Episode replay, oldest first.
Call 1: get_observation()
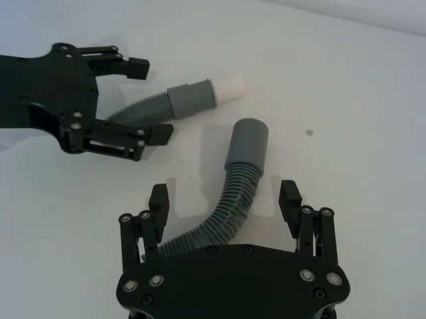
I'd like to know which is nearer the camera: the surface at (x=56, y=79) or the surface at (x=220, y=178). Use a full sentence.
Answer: Looking at the surface at (x=56, y=79) and the surface at (x=220, y=178), the camera sits closer to the surface at (x=56, y=79).
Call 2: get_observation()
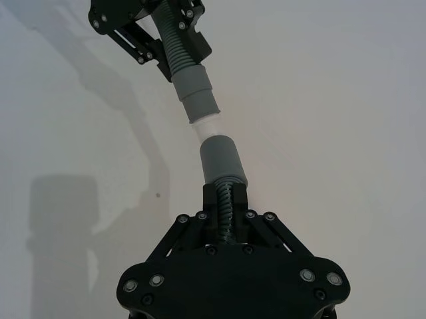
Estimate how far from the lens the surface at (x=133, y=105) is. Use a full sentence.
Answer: From where the picture was taken, the surface at (x=133, y=105) is about 32.9 centimeters away.
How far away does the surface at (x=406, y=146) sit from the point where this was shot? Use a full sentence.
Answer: The surface at (x=406, y=146) lies at roughly 40.5 centimeters from the camera.
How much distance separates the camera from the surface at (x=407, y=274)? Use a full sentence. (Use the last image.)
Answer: The estimated depth of the surface at (x=407, y=274) from the camera is 39.3 centimeters.
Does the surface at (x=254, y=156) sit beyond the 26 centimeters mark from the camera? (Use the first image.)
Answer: No.
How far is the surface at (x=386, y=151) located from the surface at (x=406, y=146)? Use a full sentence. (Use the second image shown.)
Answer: Between the surface at (x=386, y=151) and the surface at (x=406, y=146), the distance is 3.3 centimeters.
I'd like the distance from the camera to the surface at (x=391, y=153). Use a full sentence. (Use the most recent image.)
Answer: The camera is separated from the surface at (x=391, y=153) by 40.3 centimeters.
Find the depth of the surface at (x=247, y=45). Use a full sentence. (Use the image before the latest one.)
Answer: The camera depth at the surface at (x=247, y=45) is 24.7 centimeters.
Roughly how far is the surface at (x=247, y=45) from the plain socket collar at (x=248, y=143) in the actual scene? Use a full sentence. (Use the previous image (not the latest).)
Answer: Measured in 3D, the distance from the surface at (x=247, y=45) to the plain socket collar at (x=248, y=143) is 12.7 centimeters.
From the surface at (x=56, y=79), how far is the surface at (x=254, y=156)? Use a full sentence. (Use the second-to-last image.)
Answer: The segment joining the surface at (x=56, y=79) and the surface at (x=254, y=156) has a length of 12.2 centimeters.
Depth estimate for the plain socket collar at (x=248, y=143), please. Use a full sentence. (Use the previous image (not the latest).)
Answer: From the lens, the plain socket collar at (x=248, y=143) is about 16.6 centimeters away.
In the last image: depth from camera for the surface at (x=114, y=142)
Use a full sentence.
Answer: Relative to the camera, the surface at (x=114, y=142) sits at a depth of 31.6 centimeters.
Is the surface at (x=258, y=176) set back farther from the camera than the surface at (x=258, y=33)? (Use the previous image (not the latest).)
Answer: No.
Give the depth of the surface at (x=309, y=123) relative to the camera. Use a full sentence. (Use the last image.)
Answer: In camera coordinates, the surface at (x=309, y=123) has a depth of 40.1 centimeters.
